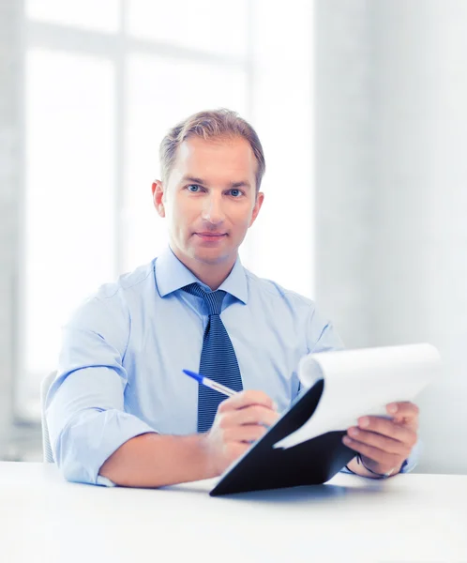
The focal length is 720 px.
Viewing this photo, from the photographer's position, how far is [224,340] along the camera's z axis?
58.8 inches

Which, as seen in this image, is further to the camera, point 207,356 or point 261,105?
point 261,105

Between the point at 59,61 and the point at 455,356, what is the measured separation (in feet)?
7.25

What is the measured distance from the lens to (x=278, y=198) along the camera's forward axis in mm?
3787

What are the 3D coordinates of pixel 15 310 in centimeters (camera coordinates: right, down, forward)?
(-87, 11, 287)

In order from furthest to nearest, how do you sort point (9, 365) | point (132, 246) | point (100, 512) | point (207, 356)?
point (132, 246) → point (9, 365) → point (207, 356) → point (100, 512)

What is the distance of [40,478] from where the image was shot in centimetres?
118

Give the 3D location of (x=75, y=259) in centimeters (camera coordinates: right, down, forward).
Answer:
(-70, -10, 318)

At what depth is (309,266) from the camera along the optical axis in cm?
367

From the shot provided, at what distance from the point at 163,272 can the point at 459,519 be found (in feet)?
2.97

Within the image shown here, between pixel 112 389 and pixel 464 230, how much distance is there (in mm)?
2331

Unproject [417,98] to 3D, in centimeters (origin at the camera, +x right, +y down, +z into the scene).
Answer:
(90, -89, 349)

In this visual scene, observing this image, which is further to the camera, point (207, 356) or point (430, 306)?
point (430, 306)

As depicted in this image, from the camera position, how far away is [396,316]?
361 centimetres

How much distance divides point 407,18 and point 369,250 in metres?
1.18

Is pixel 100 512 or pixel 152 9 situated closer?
pixel 100 512

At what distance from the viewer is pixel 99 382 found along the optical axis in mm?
1286

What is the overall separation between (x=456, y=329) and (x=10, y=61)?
87.6 inches

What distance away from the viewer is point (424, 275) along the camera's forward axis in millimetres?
3426

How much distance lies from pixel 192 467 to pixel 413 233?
2.65 m

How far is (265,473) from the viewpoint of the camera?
39.9 inches

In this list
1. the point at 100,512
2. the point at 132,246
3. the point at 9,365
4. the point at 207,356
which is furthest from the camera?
the point at 132,246

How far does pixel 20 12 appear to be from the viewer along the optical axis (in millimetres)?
2957
